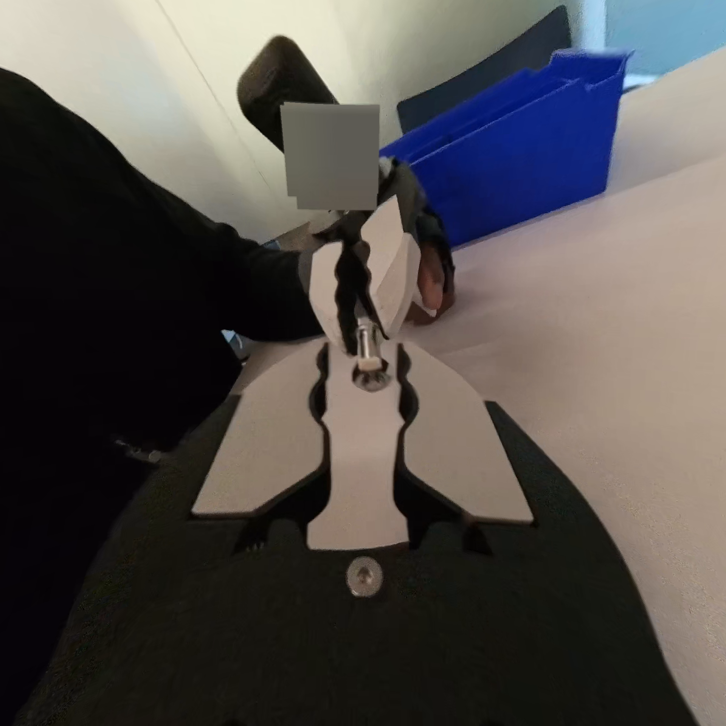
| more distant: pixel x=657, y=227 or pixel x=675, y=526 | Pixel x=657, y=227. |
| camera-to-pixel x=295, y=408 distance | 9 centimetres. |
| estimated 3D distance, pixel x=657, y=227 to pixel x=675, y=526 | 23 centimetres. |
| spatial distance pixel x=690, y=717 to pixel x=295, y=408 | 8 centimetres. |
